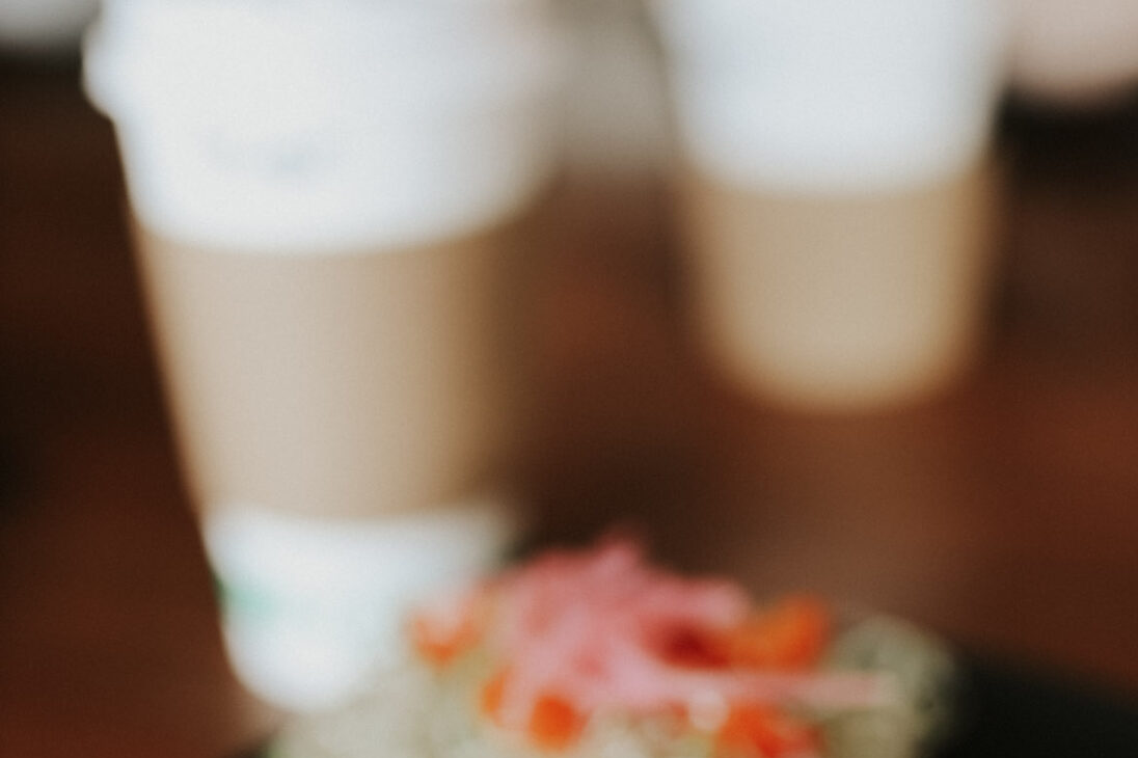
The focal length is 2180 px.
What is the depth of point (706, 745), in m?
0.369
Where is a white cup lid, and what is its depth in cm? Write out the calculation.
Location: (321, 17)
Endpoints: (90, 37), (548, 5)
Span in the image = √((548 − 90)² + (37 − 5)²) = 459 px
True span ≈ 8.1 cm
Depth = focal length × true span ÷ span in the image = 2180 × 8.1 ÷ 459 = 38.5 cm
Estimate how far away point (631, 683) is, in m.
0.369
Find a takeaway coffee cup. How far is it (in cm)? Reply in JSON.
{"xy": [331, 256], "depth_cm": 39.7}
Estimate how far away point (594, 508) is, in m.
0.522
